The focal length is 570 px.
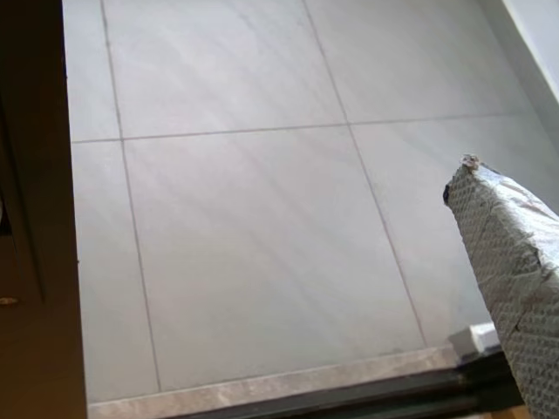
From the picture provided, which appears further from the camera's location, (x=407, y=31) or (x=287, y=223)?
(x=407, y=31)

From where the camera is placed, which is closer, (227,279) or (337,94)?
(227,279)

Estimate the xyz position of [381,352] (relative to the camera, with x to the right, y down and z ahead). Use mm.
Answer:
(212, 311, 1278)

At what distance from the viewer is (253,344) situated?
3.932ft

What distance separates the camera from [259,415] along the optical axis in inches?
43.32

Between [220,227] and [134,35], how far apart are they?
58.3cm

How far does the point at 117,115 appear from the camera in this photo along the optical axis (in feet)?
4.396

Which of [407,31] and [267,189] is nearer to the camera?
[267,189]

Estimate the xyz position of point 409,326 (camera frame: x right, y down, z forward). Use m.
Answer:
(0.279, 0.262, 1.325)

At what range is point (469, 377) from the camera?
125.8cm

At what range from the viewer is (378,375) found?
49.08 inches

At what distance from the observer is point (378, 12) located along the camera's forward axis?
68.97 inches

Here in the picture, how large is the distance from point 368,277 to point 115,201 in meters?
0.602

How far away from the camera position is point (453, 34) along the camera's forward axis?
1797 mm

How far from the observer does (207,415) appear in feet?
3.545

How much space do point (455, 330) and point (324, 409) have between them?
38.4 centimetres

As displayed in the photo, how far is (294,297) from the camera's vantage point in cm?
127.1

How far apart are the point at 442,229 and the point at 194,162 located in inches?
24.55

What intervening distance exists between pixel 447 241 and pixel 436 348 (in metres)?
0.266

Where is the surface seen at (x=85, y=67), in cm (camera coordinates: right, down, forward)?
(-49.0, -35.7, 136.9)

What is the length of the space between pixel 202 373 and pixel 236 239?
12.23 inches
